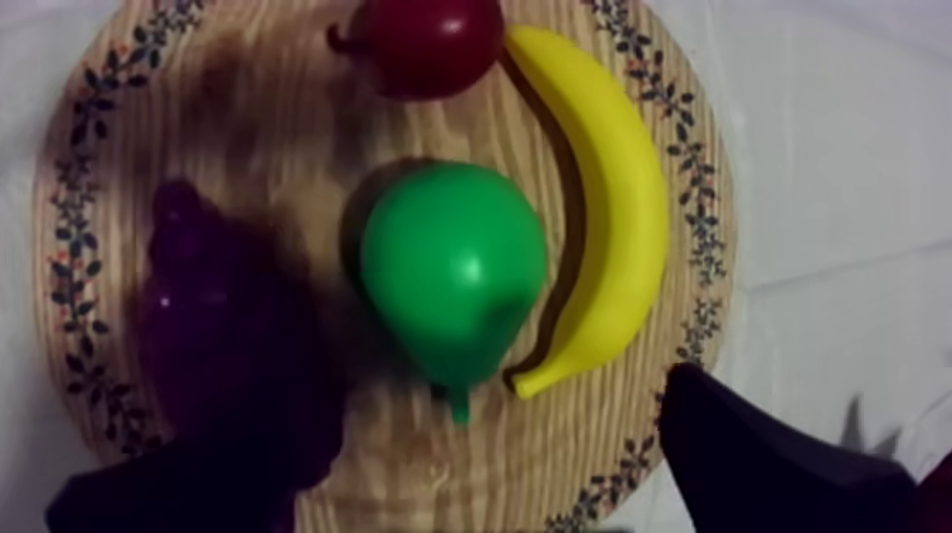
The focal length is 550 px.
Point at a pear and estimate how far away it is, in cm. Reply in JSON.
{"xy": [454, 277], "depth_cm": 17.1}
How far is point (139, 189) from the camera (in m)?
0.184
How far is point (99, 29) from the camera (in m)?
0.174
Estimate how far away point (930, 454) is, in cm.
42.3
